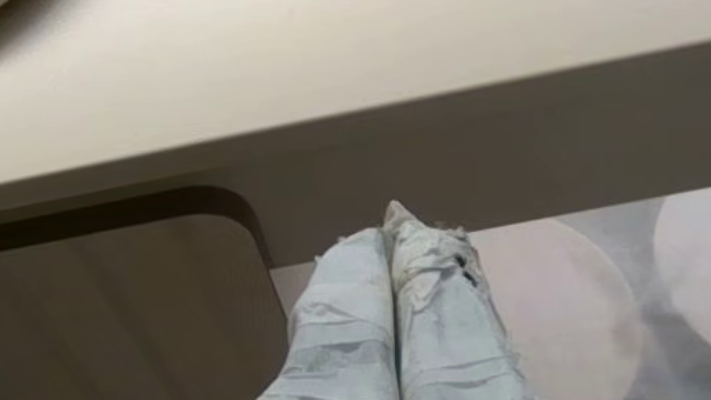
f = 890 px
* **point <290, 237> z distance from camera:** 15.5 inches.
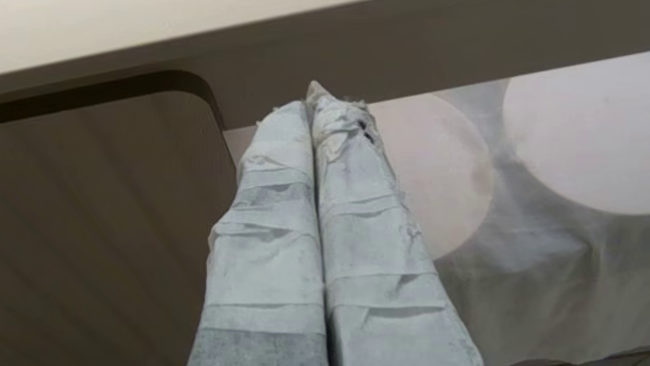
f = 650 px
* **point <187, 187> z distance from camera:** 17.0 inches.
